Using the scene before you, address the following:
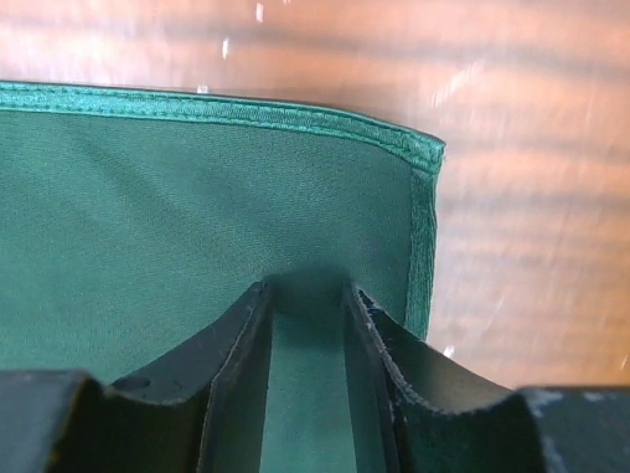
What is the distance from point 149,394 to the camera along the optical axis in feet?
0.23

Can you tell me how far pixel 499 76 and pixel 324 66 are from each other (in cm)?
4.8

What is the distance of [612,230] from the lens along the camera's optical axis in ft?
0.48

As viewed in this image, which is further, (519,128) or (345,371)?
(345,371)

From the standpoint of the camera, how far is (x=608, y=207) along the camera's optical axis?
143 millimetres

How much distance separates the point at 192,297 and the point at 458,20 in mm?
110

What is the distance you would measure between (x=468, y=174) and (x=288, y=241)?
0.06 meters

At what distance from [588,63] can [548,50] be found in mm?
12

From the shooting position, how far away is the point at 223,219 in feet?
0.47

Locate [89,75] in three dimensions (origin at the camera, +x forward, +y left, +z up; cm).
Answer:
(13.3, 6.2, 4.5)

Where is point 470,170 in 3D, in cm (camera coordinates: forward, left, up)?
(14.0, -4.5, 1.9)

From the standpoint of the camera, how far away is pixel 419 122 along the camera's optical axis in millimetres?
136

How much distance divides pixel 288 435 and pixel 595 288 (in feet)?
0.36

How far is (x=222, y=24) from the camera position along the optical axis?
12.9 cm

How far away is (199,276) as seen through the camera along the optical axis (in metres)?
0.15

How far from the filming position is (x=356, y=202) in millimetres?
142

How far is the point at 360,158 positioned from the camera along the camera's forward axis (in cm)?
13.8

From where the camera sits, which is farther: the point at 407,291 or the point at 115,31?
the point at 407,291

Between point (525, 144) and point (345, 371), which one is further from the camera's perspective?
point (345, 371)

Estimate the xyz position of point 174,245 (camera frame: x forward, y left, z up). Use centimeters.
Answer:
(14.7, 4.3, -0.3)

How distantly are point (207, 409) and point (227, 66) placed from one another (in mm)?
98
